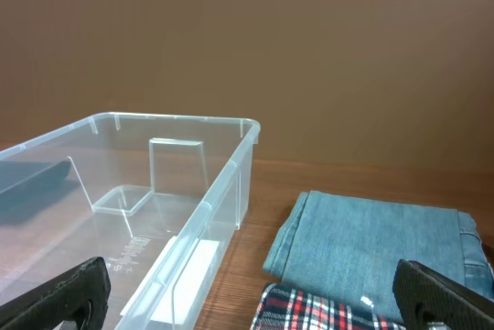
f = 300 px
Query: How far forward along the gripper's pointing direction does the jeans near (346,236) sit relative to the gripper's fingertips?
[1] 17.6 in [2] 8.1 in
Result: [2] 8.1 in
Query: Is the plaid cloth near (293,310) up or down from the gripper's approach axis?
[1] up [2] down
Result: [2] down
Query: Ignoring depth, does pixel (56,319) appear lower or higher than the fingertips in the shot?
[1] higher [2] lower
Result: [2] lower
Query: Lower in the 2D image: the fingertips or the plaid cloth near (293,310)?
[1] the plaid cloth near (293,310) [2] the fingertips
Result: [1] the plaid cloth near (293,310)
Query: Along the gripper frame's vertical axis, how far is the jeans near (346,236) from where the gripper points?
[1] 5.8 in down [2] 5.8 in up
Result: [1] 5.8 in down
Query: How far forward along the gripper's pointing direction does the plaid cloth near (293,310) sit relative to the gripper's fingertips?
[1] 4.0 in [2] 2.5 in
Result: [1] 4.0 in
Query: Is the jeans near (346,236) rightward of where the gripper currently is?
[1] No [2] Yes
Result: [2] Yes
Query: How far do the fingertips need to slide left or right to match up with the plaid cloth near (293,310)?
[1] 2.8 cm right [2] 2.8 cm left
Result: [1] 2.8 cm right
